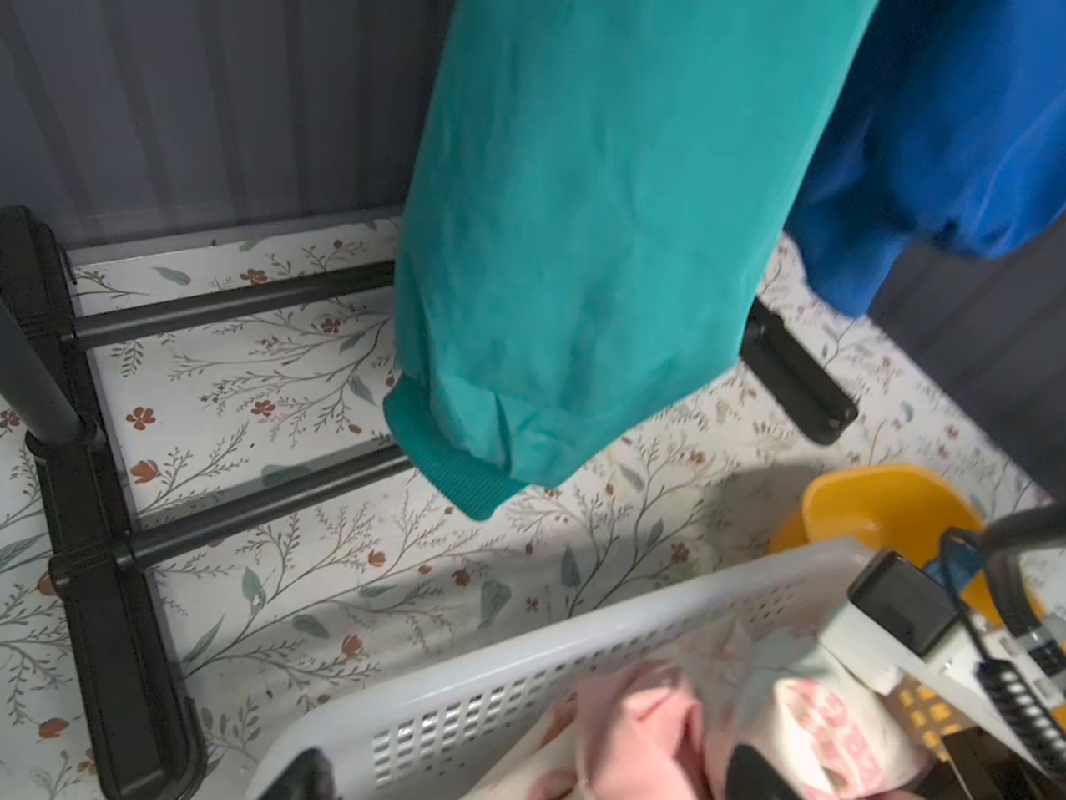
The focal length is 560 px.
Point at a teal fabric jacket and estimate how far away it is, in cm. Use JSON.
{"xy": [637, 86], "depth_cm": 12.0}
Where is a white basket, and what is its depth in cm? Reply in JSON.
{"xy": [415, 736], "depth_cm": 22.6}
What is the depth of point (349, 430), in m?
0.41
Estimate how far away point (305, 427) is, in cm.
39.9
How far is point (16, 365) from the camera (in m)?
0.26
